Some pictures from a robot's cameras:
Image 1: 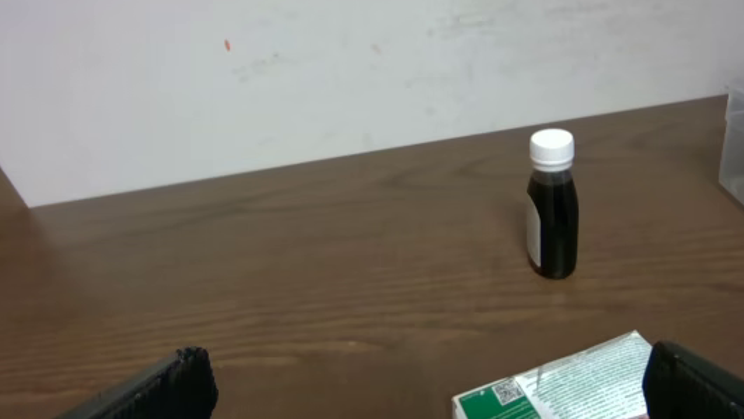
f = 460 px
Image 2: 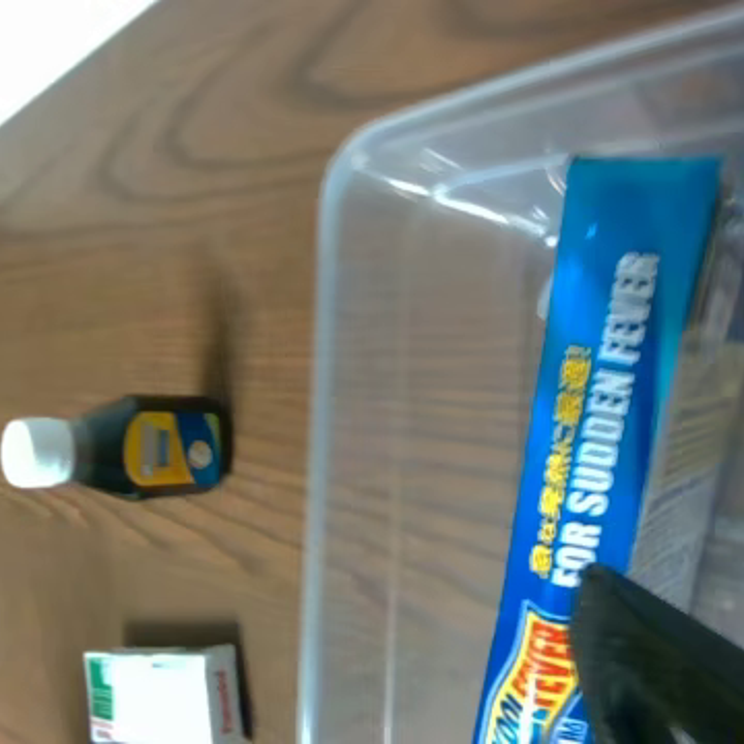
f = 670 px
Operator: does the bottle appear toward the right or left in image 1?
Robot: Right.
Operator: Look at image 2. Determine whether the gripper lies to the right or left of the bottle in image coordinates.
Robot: Right.
